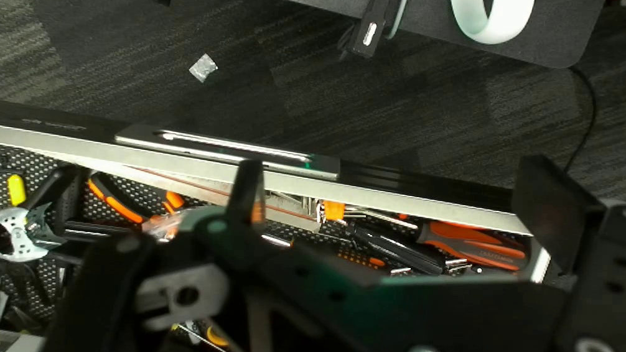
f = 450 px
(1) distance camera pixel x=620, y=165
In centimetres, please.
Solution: 122.8 centimetres, roughly.
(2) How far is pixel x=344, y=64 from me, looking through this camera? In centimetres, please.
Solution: The camera is 119.2 centimetres from pixel x=344, y=64.
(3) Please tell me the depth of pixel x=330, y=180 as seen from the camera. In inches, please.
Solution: 16.0 inches, roughly.
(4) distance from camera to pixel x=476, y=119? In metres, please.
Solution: The depth is 1.215 metres.
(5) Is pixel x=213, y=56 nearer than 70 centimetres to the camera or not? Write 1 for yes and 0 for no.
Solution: 0
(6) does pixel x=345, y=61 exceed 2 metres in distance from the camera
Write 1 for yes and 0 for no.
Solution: 0
